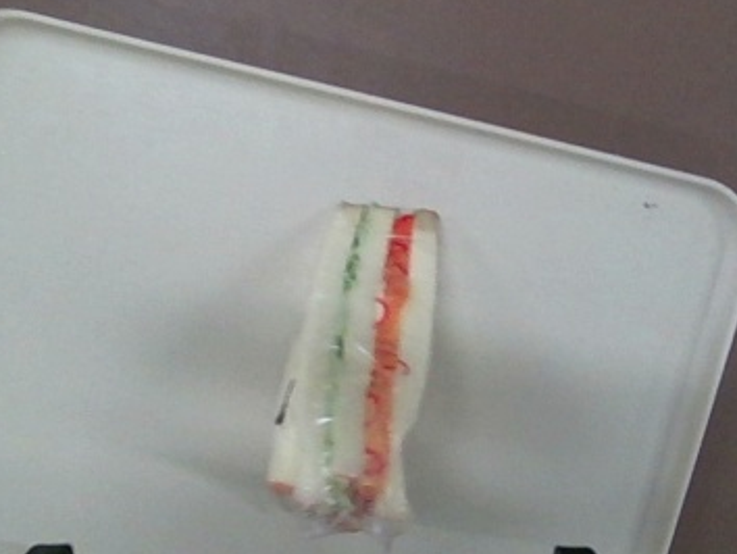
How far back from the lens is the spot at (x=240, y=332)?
roughly 378 mm
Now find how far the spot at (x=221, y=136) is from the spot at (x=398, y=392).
roughly 140 mm
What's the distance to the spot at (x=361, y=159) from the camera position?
roughly 370 mm
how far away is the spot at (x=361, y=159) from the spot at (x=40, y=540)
roughly 239 mm
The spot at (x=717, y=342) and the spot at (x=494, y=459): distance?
roughly 121 mm
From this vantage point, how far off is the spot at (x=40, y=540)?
roughly 388 mm
